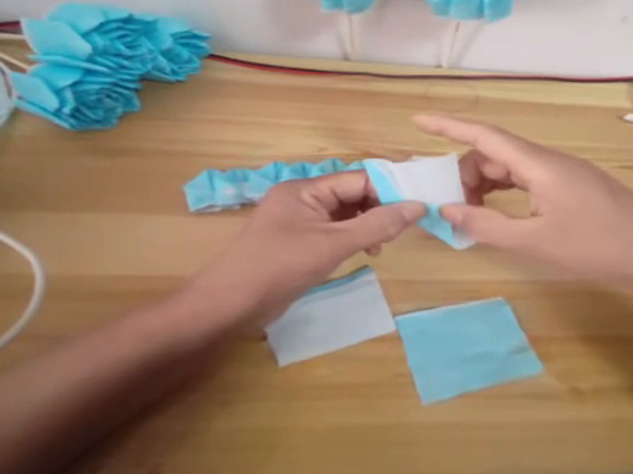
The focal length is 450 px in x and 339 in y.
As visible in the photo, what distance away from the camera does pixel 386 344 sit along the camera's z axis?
29.1 cm

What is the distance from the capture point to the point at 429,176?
0.216 meters

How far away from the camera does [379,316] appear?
29.7cm

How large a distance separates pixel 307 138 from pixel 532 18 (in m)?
0.267

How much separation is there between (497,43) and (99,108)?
0.347 meters

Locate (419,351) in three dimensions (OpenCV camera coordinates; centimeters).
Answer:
(6.3, 8.8, 28.9)

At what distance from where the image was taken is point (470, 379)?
0.921ft

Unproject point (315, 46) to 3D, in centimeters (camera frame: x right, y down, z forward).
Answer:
(-0.4, -22.6, 37.9)

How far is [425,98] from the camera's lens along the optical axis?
375 mm

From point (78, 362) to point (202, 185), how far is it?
15.5cm

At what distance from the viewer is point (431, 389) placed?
281 mm

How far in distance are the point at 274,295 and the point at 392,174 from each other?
0.091m

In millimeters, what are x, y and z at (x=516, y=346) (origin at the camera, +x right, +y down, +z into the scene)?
(122, 87, 283)

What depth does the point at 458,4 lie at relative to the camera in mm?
248

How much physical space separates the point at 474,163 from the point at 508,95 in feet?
0.719

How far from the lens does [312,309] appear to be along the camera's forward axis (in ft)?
0.979

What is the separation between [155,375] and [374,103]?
0.292 metres

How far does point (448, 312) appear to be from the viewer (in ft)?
0.974
